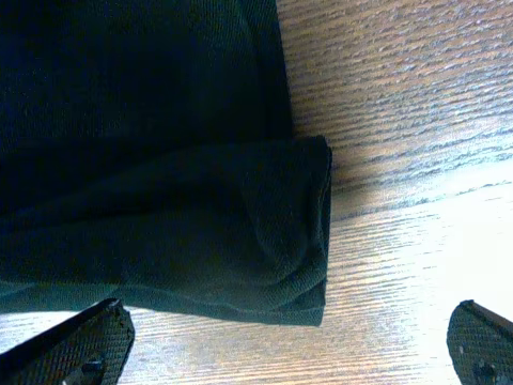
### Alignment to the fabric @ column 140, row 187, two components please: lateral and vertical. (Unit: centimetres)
left by 5.6, up by 1.8

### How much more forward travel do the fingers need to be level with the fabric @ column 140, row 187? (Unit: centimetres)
4.7

